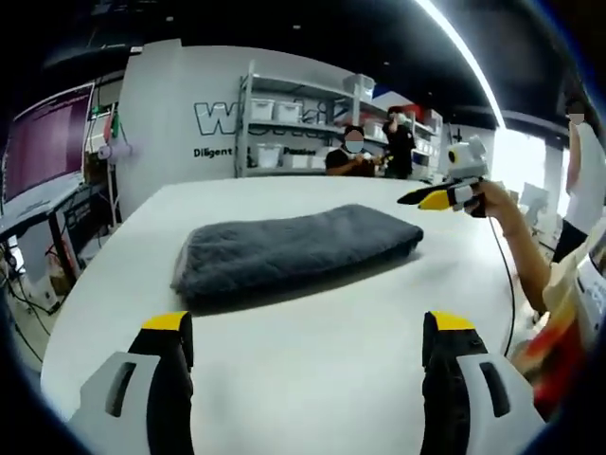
Along the viewing direction, how far away is the grey towel @ (294, 247)? A rough figure will do. Spell it out.
Two hundred thirty-eight millimetres
Who's closer to the camera, the white table @ (312, 359) or the surface at (144, 182)?
The white table @ (312, 359)
How far is the surface at (197, 354) to the white table @ (312, 359)? A rough figure will do. Spell it out.
Ninety-four millimetres
What's the depth to the surface at (189, 259)? A rough figure will do. Spell it out.
Two hundred three millimetres
What's the straight distance from the grey towel @ (294, 247) over to the surface at (428, 117)? A rough figure will do. Spell it out.
Five thousand six hundred fifty-six millimetres
What's the range from the camera to the surface at (197, 354)? A rough figure will do. Spell it out.
One hundred twenty millimetres
Is the surface at (356, 178) nearer the camera than the surface at (428, 117), or is it the reverse?
The surface at (356, 178)
How far from the camera would you say the surface at (383, 273) is? A rough figure will do. Spell it out.
Two hundred fifty-seven millimetres
